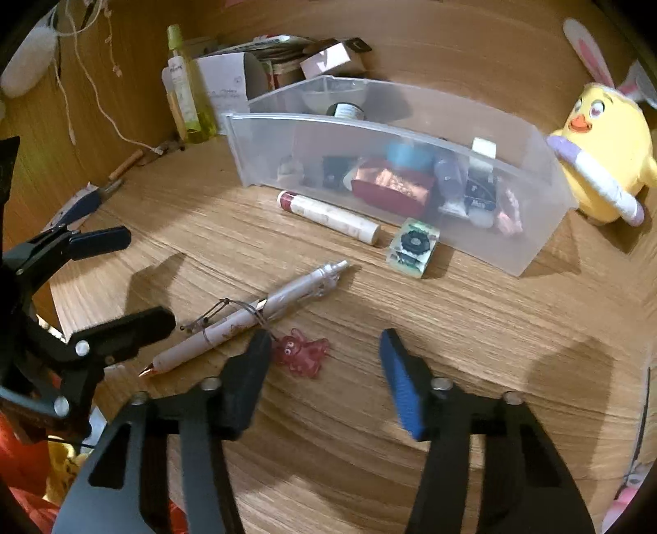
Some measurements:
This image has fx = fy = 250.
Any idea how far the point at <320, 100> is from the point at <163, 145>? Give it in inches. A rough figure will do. 12 inches.
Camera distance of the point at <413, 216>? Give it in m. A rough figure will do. 0.16 meters.
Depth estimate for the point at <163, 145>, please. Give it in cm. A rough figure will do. 36 centimeters.
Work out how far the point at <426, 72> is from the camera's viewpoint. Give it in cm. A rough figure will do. 26 centimeters.
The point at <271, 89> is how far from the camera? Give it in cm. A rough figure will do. 29 centimeters.
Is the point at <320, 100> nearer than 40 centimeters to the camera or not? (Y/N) Y.
